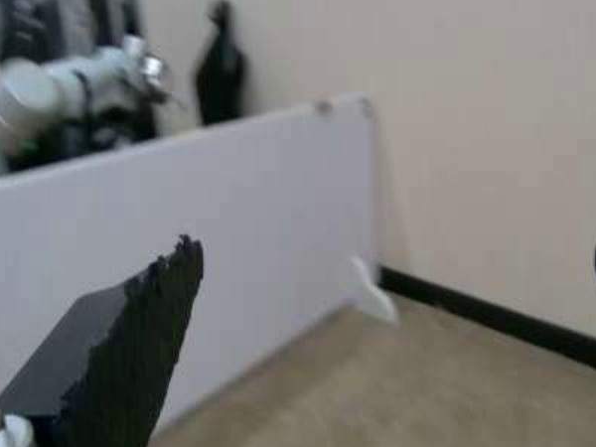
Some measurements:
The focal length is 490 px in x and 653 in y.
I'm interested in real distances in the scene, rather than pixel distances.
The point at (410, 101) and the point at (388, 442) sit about 62 cm from each other.
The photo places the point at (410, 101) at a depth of 117 cm.
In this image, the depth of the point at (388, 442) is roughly 85 cm.
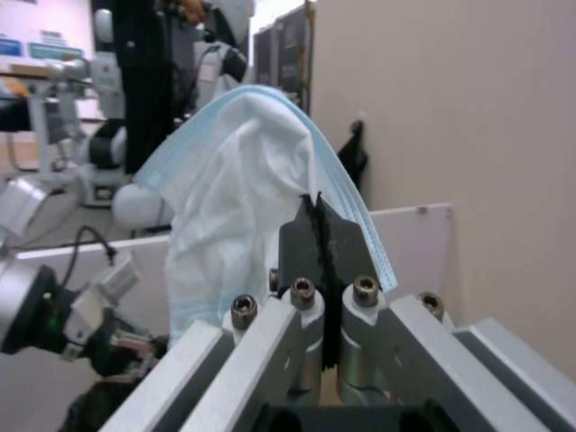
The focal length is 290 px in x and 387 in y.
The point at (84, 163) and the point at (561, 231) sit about 235 cm from each other.
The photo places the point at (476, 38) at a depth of 103 cm.
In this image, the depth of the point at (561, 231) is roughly 85 cm.
